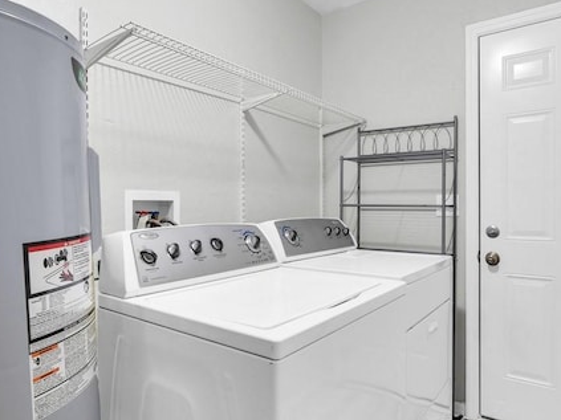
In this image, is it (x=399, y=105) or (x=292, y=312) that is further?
(x=399, y=105)

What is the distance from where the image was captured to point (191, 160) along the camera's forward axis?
71.3 inches

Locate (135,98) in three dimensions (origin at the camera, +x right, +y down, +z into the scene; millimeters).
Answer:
(-582, -450, 1576)

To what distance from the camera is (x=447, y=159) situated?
227 centimetres

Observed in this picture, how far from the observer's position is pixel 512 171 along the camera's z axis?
80.9 inches

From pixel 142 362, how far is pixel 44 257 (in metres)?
0.47

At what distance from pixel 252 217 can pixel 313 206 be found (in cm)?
66

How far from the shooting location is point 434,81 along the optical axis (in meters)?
2.30

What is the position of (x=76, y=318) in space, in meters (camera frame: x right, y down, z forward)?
(-0.36, 0.19, 0.70)

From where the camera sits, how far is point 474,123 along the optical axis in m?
2.16

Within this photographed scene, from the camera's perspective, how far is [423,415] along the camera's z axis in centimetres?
147

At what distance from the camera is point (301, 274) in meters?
1.41

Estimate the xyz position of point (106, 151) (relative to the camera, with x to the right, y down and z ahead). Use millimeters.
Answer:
(-649, -219, 1466)

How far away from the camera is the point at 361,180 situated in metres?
2.60

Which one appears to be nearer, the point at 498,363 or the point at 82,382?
the point at 82,382

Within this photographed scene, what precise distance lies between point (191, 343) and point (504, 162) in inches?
75.4

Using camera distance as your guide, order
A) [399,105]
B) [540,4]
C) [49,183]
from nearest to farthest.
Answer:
[49,183], [540,4], [399,105]

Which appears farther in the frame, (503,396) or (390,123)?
(390,123)

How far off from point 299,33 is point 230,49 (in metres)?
0.72

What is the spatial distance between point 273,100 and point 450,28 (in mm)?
1095

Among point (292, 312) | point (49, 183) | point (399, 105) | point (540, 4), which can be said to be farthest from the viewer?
point (399, 105)

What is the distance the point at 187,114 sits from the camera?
70.6 inches

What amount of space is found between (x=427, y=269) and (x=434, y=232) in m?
0.84
